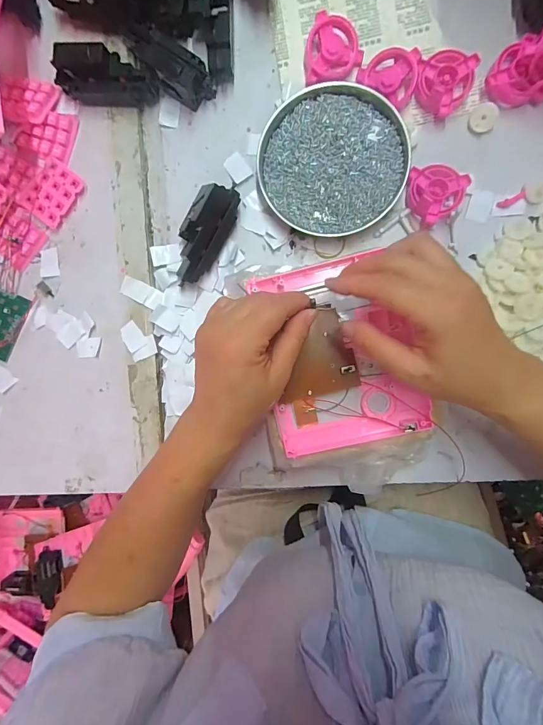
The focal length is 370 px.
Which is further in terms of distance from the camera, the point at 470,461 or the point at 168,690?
the point at 470,461

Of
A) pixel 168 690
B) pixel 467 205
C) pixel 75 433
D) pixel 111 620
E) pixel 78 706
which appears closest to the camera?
pixel 78 706

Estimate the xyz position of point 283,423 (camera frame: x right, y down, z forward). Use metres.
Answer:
(0.011, 0.057, 0.339)

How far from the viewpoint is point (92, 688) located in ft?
0.737

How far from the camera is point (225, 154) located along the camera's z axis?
37.0cm

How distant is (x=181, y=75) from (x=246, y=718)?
0.479 meters

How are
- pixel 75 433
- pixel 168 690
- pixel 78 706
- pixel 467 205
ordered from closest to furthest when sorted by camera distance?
pixel 78 706
pixel 168 690
pixel 467 205
pixel 75 433

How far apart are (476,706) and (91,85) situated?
22.48 inches

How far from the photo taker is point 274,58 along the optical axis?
14.32 inches

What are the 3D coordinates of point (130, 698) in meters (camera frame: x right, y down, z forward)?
(-0.086, 0.204, 0.220)

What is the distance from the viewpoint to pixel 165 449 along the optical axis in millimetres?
299

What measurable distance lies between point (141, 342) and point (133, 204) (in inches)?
5.58

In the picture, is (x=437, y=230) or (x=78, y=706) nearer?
(x=78, y=706)

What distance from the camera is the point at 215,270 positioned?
0.371m

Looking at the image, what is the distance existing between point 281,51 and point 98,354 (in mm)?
356

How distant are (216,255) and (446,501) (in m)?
0.373

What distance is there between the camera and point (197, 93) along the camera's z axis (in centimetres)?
35.4

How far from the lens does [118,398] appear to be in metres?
0.380

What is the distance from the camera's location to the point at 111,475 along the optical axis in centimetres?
38.2

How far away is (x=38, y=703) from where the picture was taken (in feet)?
0.717

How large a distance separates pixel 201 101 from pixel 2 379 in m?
0.359

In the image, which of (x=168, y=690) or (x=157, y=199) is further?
(x=157, y=199)

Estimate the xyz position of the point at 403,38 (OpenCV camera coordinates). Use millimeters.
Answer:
(126, -309, 352)
